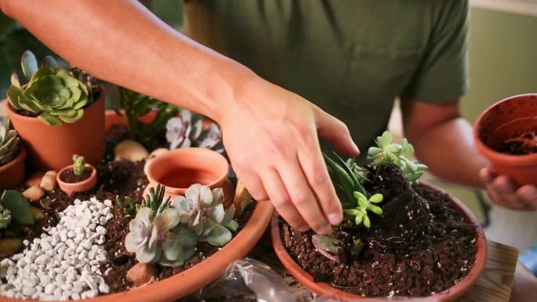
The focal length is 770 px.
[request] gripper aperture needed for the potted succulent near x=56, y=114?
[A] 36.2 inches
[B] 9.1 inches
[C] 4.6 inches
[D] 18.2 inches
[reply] [C] 4.6 inches
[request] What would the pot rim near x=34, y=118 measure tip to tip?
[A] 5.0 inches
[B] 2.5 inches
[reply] [A] 5.0 inches
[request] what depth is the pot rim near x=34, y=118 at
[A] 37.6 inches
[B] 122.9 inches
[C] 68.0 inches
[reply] [A] 37.6 inches
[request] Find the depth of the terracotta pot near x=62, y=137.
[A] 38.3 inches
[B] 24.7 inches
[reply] [A] 38.3 inches
